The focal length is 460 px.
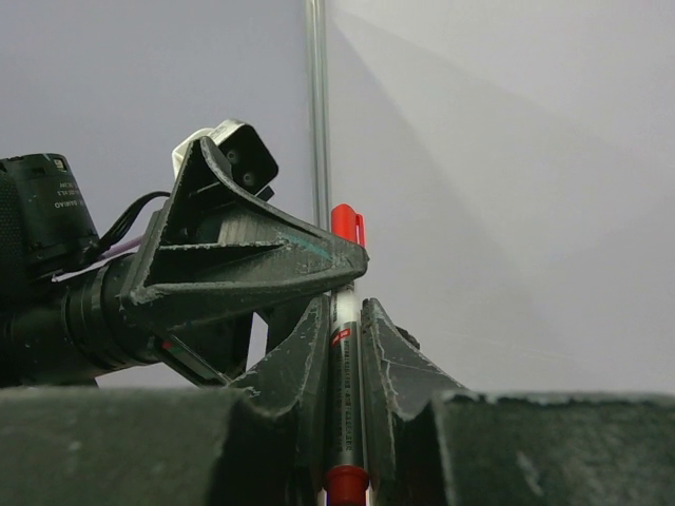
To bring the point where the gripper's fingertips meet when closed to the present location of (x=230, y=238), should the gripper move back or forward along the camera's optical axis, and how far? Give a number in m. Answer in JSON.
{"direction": "forward", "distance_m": 0.040}

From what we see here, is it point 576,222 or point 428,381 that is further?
point 576,222

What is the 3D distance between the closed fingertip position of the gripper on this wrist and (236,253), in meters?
0.053

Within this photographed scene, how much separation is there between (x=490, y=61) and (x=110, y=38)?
0.589 meters

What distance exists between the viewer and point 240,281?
169 mm

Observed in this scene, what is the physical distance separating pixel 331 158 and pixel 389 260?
0.257 meters

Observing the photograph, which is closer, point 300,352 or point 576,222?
point 300,352

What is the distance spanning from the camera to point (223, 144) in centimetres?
26.9

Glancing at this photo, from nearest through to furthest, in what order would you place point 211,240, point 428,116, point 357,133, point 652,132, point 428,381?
point 428,381 → point 211,240 → point 652,132 → point 428,116 → point 357,133

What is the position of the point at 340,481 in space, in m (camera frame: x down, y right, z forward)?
(0.047, 0.001, 0.093)

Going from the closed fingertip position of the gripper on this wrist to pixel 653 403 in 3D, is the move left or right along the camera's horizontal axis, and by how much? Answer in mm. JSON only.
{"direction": "right", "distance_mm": 21}

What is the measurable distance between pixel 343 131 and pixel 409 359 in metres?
0.901

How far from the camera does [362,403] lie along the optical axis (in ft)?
0.363

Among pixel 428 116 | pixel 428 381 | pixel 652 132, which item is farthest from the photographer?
pixel 428 116

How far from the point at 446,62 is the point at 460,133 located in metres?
0.124

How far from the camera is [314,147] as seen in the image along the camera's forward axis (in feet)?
3.170

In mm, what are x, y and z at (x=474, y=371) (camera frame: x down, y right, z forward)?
(216, 249, 820)

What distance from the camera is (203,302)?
16.4 centimetres

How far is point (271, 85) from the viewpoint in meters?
0.896

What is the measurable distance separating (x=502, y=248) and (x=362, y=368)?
2.260 feet

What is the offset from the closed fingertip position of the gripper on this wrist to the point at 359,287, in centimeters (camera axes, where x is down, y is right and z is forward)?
(5.6, 4.4, 82.5)

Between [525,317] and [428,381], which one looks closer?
[428,381]

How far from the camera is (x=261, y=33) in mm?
875

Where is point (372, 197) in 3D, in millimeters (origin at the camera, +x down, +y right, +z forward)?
(-112, 72, 920)

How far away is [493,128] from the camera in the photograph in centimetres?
73.2

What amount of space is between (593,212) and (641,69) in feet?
0.647

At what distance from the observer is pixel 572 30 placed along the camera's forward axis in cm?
63.3
